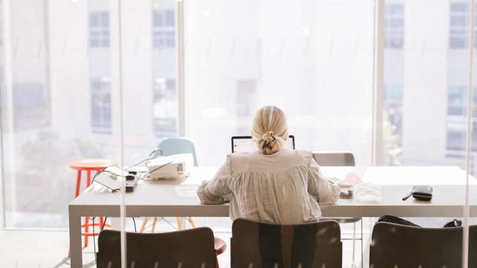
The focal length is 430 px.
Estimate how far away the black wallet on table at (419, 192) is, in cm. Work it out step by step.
Edge pixels: (402, 197), (432, 198)
Actual size ~ 14.2 cm
Size in pixels = sqrt((432 - 402)**2 + (198 - 197)**2) = 30 px
Distance from the camera = focal length * actual size / size in pixels = 430 * 14.2 / 30 = 203.5 cm
